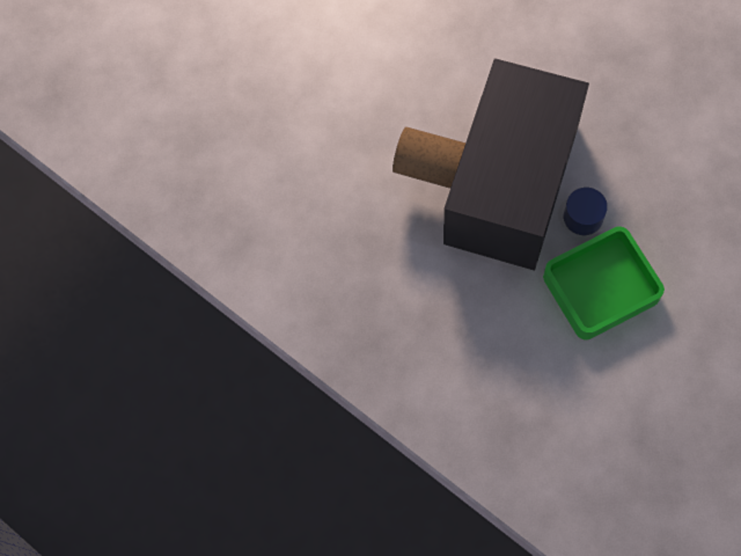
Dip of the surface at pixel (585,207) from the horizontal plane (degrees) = 0 deg
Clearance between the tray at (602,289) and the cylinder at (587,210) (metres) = 0.009 m
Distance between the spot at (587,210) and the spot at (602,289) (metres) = 0.060 m
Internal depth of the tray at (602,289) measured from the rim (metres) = 0.015 m
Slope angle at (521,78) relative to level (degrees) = 0 deg
